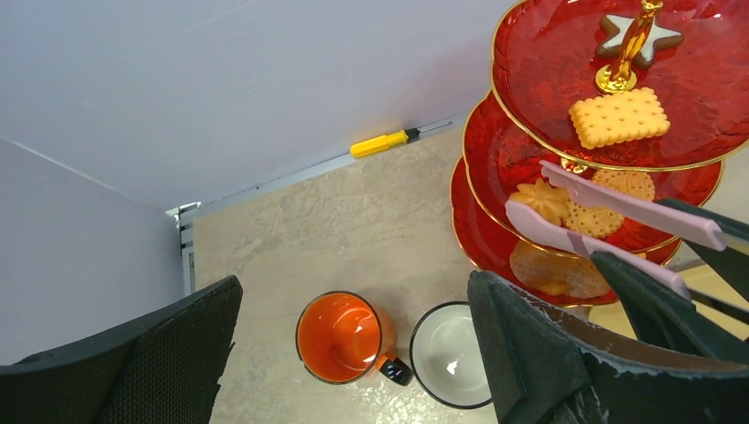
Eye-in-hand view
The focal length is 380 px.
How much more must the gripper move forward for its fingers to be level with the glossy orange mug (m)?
approx. 0.125 m
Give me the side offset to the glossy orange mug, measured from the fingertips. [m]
left: 0.034 m
